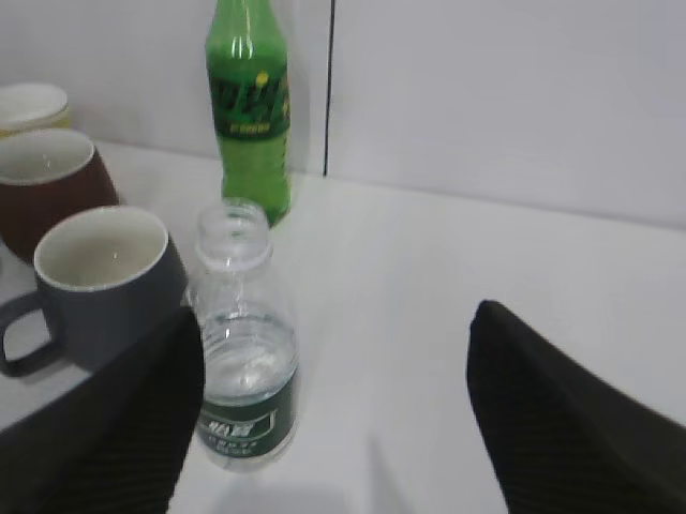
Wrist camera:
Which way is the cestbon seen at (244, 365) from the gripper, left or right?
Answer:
left
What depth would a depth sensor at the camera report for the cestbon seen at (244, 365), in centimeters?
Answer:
23.7
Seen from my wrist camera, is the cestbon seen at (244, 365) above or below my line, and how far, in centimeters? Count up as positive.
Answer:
-7.8
